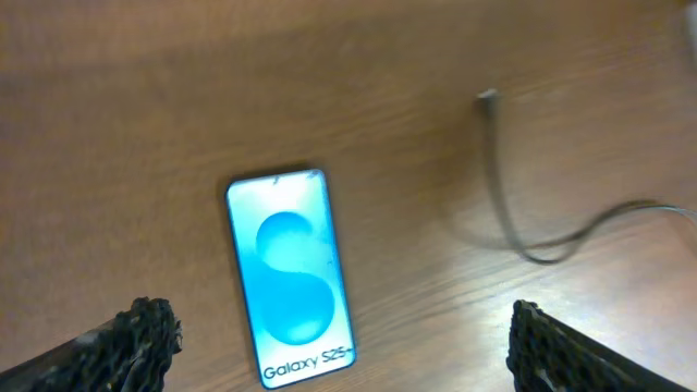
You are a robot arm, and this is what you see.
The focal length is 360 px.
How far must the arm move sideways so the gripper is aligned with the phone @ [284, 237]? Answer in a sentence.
Measured left/right from the fingertips, the phone sits 50 millimetres left.
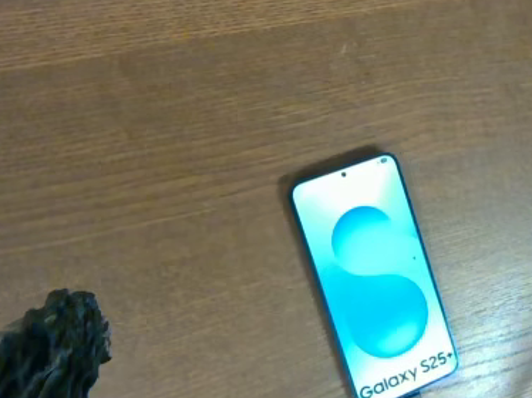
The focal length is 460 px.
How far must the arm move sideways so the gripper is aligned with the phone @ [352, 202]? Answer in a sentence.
Measured left/right from the fingertips, the phone sits 15 millimetres right.
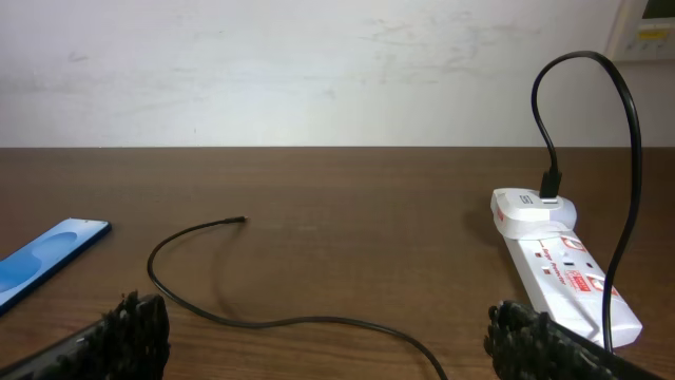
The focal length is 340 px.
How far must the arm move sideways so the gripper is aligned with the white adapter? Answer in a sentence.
Measured left/right from the fingertips, the white adapter sits 199 millimetres right.
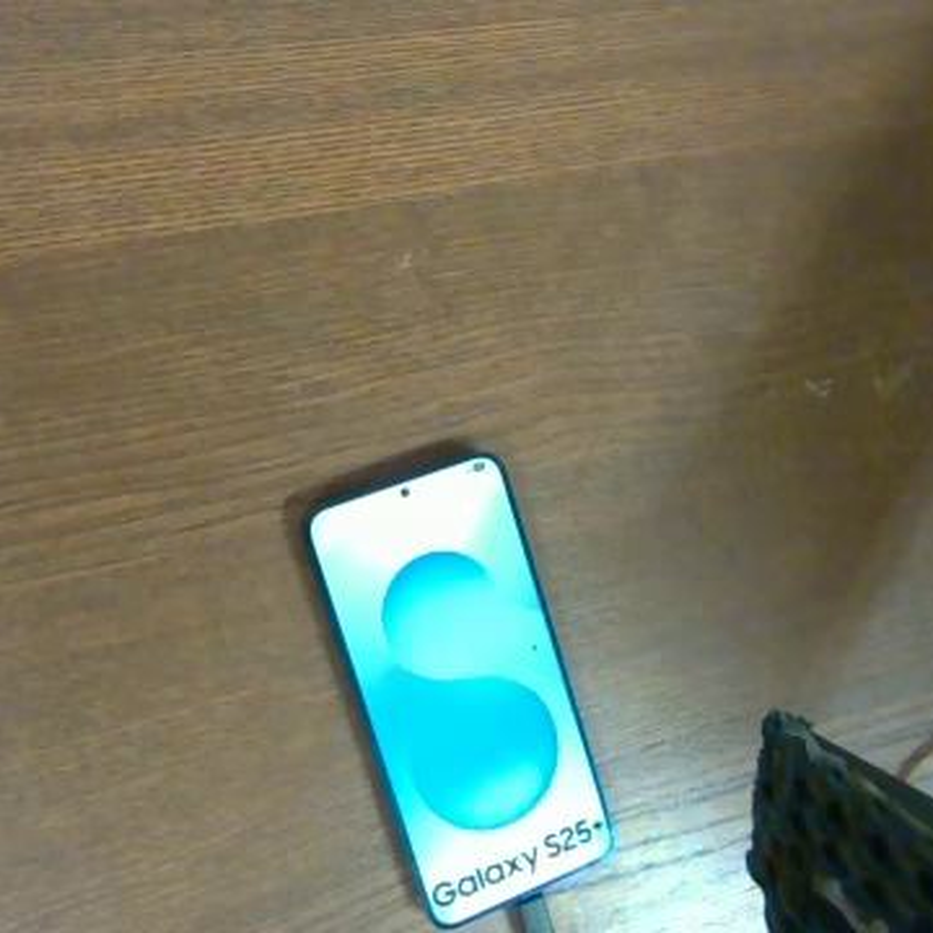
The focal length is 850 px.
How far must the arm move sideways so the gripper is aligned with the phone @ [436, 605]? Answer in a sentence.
Measured left/right from the fingertips, the phone sits 23 millimetres right.
